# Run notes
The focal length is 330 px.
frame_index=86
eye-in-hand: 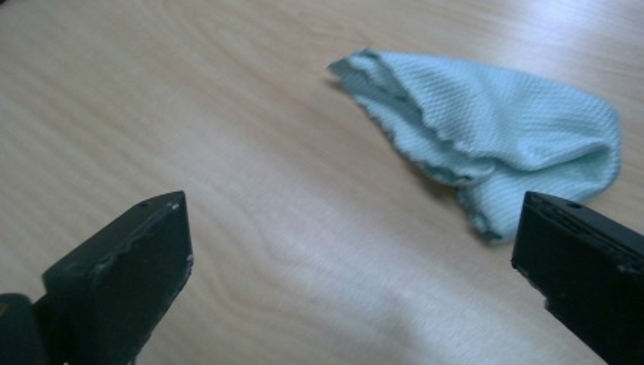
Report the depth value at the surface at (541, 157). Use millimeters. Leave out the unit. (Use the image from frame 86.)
168
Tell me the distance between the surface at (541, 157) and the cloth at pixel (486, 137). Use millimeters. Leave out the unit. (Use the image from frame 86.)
33
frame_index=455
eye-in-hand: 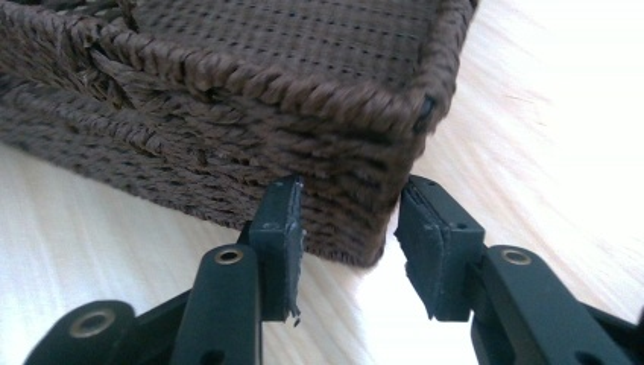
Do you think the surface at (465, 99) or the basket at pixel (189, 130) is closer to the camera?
basket at pixel (189, 130)
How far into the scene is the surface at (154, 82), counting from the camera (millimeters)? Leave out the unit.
95
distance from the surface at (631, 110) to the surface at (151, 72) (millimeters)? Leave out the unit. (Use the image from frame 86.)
310
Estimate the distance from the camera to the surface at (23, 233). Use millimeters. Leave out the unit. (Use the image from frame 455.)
187
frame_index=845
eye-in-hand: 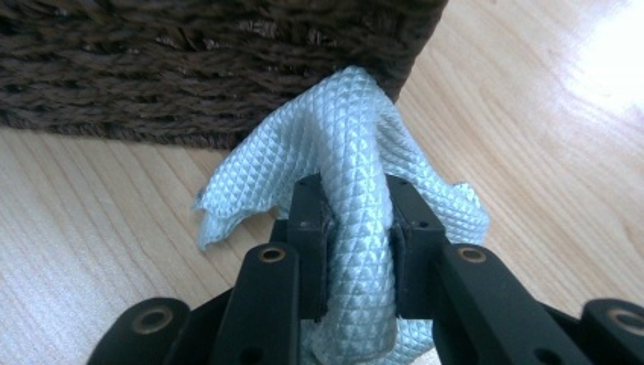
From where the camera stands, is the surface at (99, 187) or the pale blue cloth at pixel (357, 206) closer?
pale blue cloth at pixel (357, 206)
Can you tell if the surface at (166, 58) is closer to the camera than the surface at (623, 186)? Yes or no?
Yes
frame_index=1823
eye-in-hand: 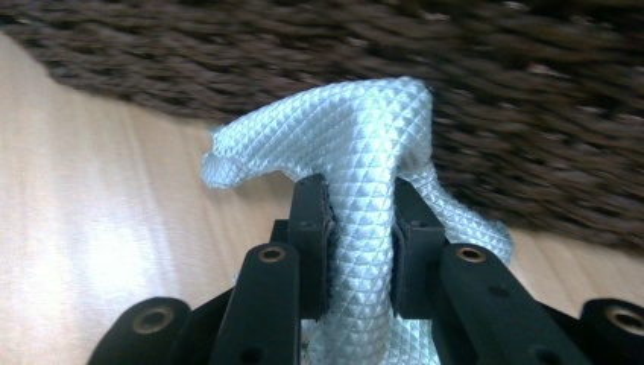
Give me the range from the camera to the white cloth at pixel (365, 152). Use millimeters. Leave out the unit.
77
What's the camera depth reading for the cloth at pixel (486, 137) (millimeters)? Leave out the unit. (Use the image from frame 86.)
163
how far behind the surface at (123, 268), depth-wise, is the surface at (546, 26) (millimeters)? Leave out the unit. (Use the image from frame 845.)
50
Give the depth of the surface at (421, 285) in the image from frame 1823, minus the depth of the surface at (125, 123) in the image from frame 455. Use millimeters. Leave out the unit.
-66
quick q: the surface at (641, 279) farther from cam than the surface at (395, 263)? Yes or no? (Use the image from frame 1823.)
Yes
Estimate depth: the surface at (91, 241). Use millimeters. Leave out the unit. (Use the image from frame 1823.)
129
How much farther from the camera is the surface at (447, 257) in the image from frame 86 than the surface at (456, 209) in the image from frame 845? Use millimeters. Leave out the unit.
60
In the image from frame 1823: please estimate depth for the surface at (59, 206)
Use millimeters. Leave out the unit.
134
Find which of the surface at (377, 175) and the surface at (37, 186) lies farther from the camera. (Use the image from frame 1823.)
surface at (37, 186)
